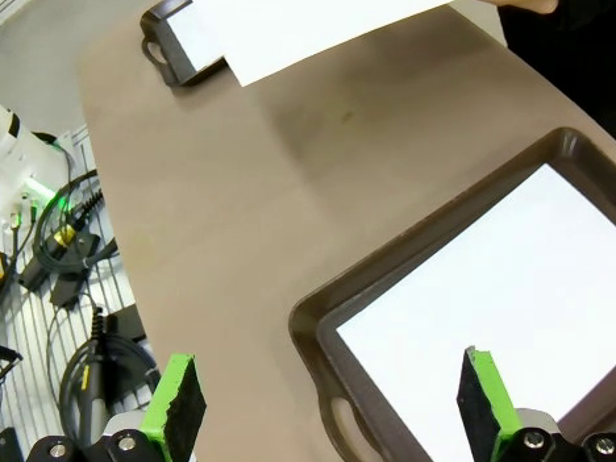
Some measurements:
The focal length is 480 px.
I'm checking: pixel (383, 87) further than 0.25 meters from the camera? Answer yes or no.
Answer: Yes.
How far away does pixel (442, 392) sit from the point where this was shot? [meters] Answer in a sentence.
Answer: I'd say 0.422 meters.
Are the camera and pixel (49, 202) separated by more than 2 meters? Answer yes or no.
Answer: No.
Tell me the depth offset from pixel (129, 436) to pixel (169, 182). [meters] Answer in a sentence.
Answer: Pixel (169, 182) is farther by 0.556 meters.
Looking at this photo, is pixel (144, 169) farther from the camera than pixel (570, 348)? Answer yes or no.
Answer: Yes.
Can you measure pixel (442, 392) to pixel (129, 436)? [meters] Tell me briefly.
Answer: Approximately 0.383 meters.
